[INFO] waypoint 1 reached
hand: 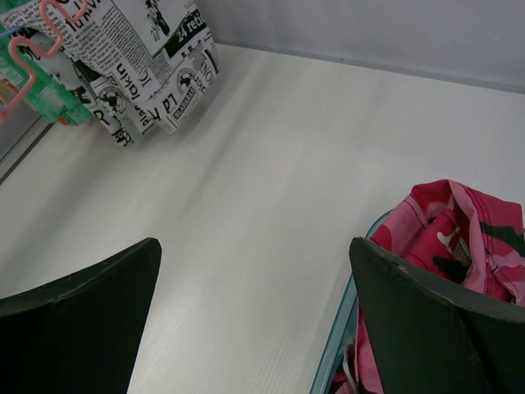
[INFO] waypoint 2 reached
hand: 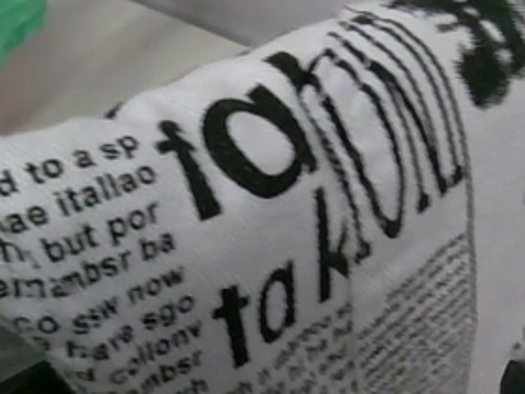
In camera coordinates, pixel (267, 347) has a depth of 0.137 m.
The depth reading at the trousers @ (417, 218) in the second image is 0.155 m.
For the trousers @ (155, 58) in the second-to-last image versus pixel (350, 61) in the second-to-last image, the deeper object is pixel (350, 61) in the second-to-last image.
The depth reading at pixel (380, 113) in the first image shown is 0.568 m.
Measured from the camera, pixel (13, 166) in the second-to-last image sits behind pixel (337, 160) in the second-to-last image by 0.162 m.
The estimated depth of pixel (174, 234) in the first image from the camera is 0.539 m.
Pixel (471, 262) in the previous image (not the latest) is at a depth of 0.300 m.
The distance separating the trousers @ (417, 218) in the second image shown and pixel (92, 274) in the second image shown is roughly 0.071 m.
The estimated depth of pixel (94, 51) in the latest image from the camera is 0.738 m.
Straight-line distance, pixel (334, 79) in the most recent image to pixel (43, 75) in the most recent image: 0.617 m.
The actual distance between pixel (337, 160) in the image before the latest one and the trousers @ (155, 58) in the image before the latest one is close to 0.344 m.
